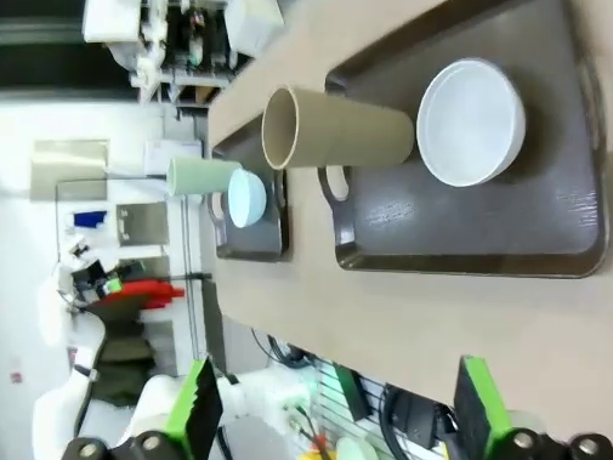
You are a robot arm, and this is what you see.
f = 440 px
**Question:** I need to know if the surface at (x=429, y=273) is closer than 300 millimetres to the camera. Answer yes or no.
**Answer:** No

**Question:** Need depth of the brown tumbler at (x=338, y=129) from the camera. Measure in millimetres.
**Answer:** 444

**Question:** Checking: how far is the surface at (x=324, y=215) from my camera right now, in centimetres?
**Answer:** 69.6

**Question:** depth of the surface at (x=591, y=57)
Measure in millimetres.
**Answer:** 301

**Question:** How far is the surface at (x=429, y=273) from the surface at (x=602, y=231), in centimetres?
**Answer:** 20.2

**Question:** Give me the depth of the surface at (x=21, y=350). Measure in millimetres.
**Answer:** 3810

